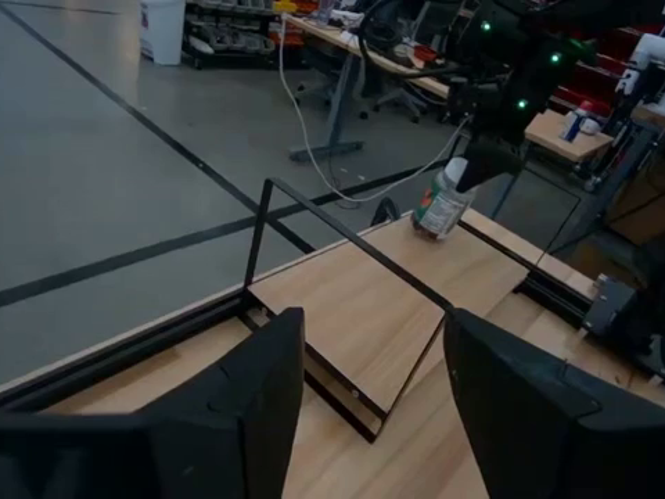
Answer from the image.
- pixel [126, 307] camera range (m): 1.7
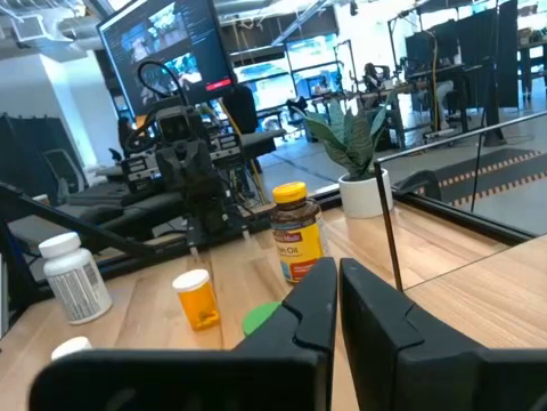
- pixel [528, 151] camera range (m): 2.9
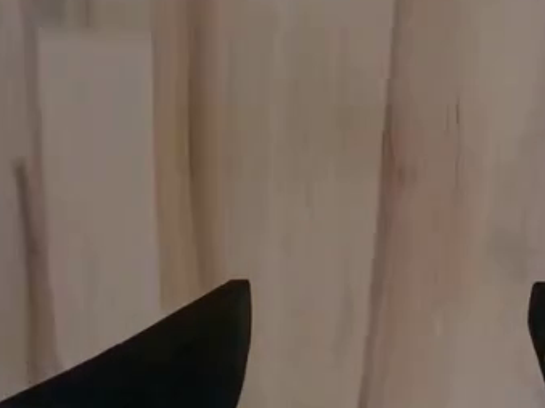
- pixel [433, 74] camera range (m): 0.2
